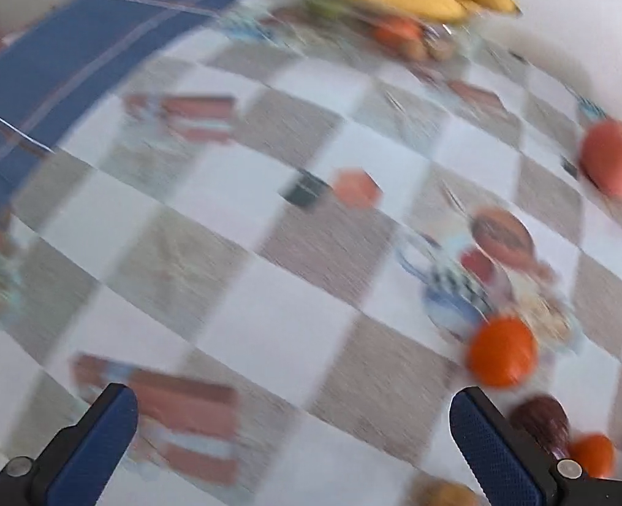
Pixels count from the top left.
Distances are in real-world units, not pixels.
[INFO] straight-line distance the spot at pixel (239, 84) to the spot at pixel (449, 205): 178 mm
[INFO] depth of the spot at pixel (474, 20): 276 mm
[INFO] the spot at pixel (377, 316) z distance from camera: 197 mm
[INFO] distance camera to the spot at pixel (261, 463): 157 mm
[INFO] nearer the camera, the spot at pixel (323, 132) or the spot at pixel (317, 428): The spot at pixel (317, 428)
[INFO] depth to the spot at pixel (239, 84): 266 mm
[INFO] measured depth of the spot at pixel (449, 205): 233 mm
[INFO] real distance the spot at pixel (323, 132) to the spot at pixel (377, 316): 130 mm
